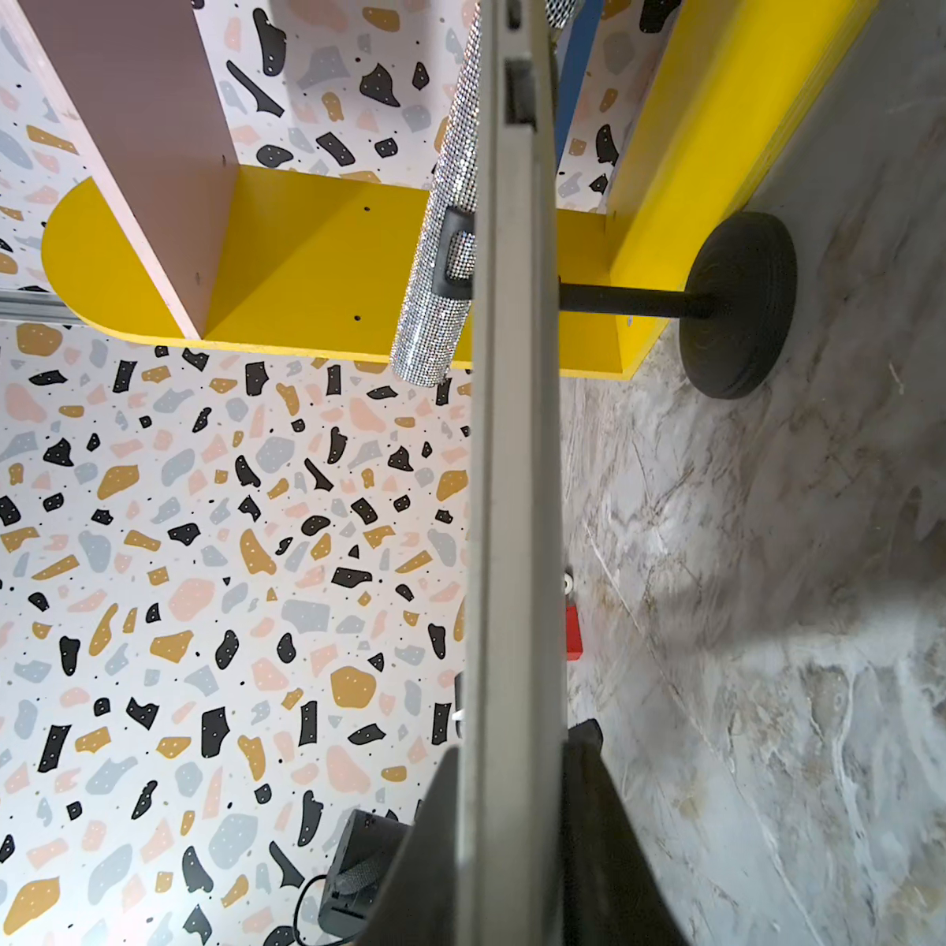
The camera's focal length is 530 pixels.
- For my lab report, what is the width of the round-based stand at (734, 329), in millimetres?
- 68 millimetres
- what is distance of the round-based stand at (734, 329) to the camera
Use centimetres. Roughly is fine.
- 33 centimetres
